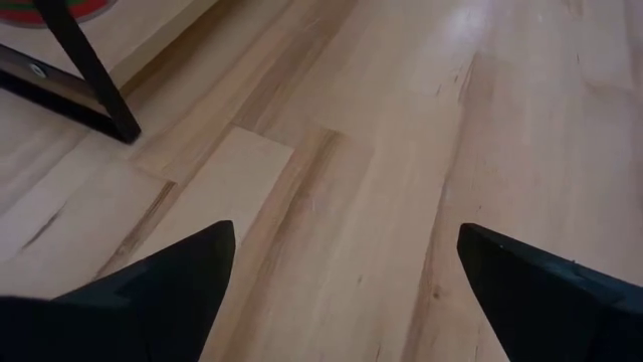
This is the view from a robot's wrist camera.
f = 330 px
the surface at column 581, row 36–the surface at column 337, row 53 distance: 24 centimeters
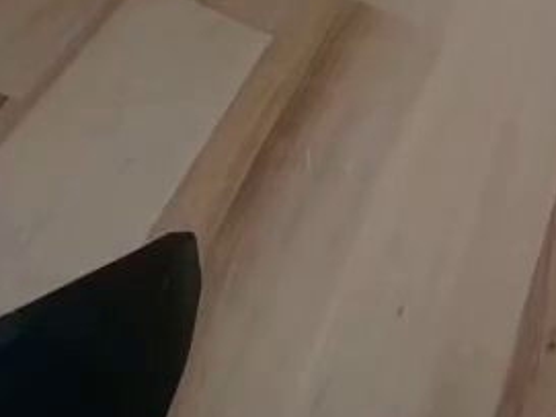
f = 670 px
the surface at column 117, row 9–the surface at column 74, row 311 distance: 13 centimeters
